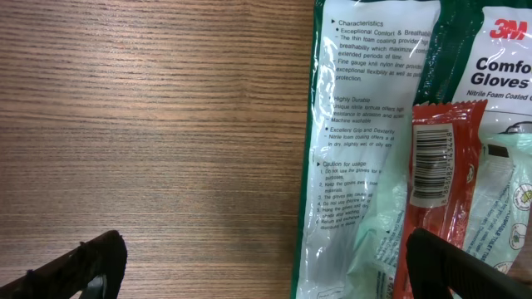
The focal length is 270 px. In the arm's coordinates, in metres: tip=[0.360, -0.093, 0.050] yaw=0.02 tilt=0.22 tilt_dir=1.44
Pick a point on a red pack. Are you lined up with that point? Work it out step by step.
Red pack: pixel (445, 141)
Spot straight below the gripper: (262, 184)
Offset right in the image ≈ 0.067 m
Offset up in the image ≈ 0.037 m
Image right, in the arm's axes = (cos(yaw), sin(yaw)) = (cos(0.02), sin(0.02)) = (1.000, 0.020)
Image up, in the arm's axes = (-sin(yaw), cos(yaw)) = (-0.020, 1.000)
Move = offset right * image right + offset up * image up = 0.067 * (1.000, 0.020) + 0.037 * (-0.020, 1.000) = (0.066, 0.038) m
New position = tip + move = (0.360, -0.093) + (0.066, 0.038) = (0.426, -0.055) m
Length of the move = sqrt(0.066^2 + 0.038^2) = 0.076 m
Lined up (within 0.02 m)? 0.076 >= 0.02, so no
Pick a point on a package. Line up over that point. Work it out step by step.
Package: pixel (370, 45)
Spot straight below the gripper: (262, 184)
Offset right in the image ≈ 0.048 m
Offset up in the image ≈ 0.074 m
Image right, in the arm's axes = (cos(yaw), sin(yaw)) = (cos(0.02), sin(0.02)) = (1.000, 0.020)
Image up, in the arm's axes = (-sin(yaw), cos(yaw)) = (-0.020, 1.000)
Move = offset right * image right + offset up * image up = 0.048 * (1.000, 0.020) + 0.074 * (-0.020, 1.000) = (0.047, 0.075) m
New position = tip + move = (0.360, -0.093) + (0.047, 0.075) = (0.407, -0.018) m
Length of the move = sqrt(0.047^2 + 0.075^2) = 0.089 m
Lined up before the move (within 0.02 m)? 0.089 >= 0.02, so no
